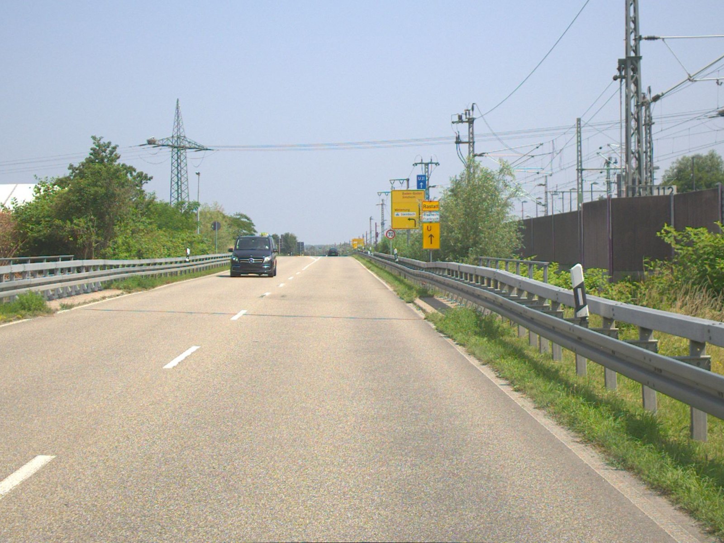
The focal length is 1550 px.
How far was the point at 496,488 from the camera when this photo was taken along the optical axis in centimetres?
989

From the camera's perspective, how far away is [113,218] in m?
53.2

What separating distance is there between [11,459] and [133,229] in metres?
44.1

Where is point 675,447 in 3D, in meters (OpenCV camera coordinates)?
(2.30, 1.28, 11.37)

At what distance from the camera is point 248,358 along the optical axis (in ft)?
68.1

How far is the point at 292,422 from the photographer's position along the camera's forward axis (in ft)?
44.1

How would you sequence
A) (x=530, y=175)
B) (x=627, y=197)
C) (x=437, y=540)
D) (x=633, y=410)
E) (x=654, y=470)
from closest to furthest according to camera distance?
(x=437, y=540) → (x=654, y=470) → (x=633, y=410) → (x=627, y=197) → (x=530, y=175)

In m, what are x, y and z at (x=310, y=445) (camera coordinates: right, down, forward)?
(-0.40, 1.33, 12.01)

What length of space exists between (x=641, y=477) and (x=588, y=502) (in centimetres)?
105

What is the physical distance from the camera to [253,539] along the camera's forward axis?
8.09 meters

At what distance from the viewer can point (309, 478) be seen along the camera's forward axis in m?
10.3

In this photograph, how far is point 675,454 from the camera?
10.6 m

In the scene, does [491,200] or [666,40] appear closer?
[666,40]

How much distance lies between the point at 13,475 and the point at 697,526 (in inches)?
175

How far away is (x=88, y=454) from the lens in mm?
11329

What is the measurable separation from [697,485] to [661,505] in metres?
0.27

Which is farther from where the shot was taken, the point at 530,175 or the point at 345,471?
the point at 530,175

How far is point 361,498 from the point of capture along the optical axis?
9.48 metres

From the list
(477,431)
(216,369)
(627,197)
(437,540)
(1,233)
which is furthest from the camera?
(1,233)

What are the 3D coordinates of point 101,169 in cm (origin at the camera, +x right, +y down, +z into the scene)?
(-934, -364, 5557)

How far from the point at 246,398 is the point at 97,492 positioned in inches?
231

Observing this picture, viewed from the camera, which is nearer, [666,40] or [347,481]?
[347,481]

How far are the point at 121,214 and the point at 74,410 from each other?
130 feet
